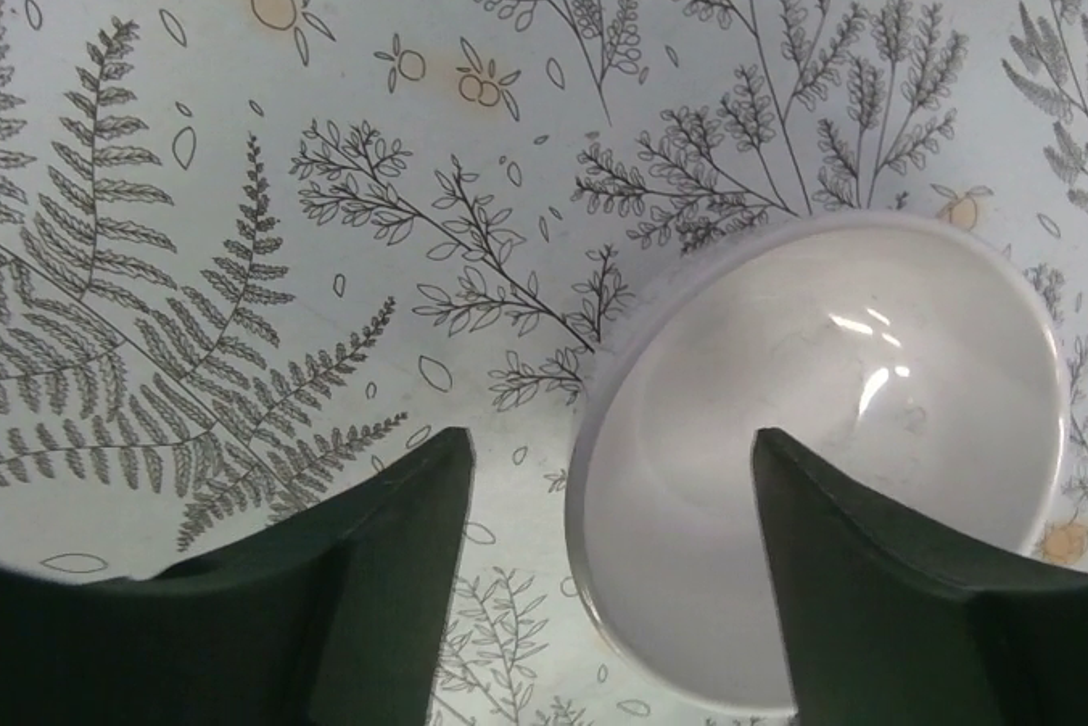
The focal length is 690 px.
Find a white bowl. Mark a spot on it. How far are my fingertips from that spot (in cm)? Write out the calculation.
Where the fingertips would meet: at (616, 434), depth ≈ 14.9 cm
White bowl: at (847, 330), depth ≈ 16.9 cm
Ahead = object depth - fingertip depth = 16.9 - 14.9 = 2.0 cm
Right of the fingertips ≈ 5.6 cm
Down from the fingertips ≈ -2.3 cm
Straight-line distance = sqrt(ahead^2 + right^2 + down^2) = sqrt(2.0^2 + 5.6^2 + (-2.3)^2) = 6.4 cm
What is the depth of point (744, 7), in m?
0.158
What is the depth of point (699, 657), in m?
0.150
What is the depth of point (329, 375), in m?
0.159
